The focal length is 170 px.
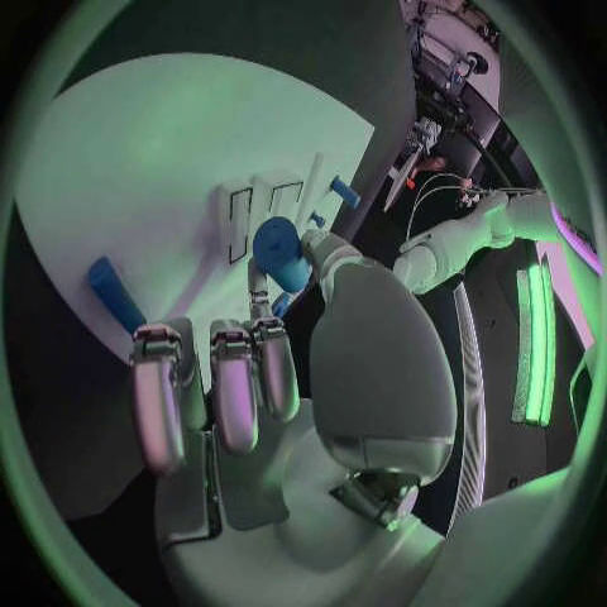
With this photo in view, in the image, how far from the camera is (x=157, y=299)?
102 millimetres

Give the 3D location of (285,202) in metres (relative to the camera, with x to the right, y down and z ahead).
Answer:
(-0.013, -0.072, 0.143)

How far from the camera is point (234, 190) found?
0.098 m

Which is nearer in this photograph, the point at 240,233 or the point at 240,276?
the point at 240,233

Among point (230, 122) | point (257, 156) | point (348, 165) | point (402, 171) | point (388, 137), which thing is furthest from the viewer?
point (402, 171)

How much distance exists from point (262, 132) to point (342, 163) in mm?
157

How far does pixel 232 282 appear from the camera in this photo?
17.8 cm

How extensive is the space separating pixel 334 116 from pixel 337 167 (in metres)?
0.072

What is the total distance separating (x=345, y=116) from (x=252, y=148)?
0.131 metres

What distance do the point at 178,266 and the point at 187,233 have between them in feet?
0.072

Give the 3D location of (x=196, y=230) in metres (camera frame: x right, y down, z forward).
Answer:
(-0.073, -0.041, 0.104)

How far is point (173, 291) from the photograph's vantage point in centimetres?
11.4

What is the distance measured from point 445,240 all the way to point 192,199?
1.545ft

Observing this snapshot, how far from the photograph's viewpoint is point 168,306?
0.380 ft

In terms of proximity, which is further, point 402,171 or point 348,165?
point 402,171

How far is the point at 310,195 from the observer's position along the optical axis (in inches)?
7.45

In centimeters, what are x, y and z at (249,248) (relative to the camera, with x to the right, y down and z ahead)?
(-4.7, -4.0, 15.2)

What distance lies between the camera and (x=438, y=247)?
31.1 cm

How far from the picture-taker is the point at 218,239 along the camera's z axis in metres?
0.127

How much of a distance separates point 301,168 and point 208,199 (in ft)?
0.332

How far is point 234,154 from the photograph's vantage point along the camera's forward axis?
9.2 cm

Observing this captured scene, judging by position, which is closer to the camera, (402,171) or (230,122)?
(230,122)

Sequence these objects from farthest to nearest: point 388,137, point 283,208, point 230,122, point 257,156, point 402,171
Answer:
point 402,171
point 388,137
point 283,208
point 257,156
point 230,122
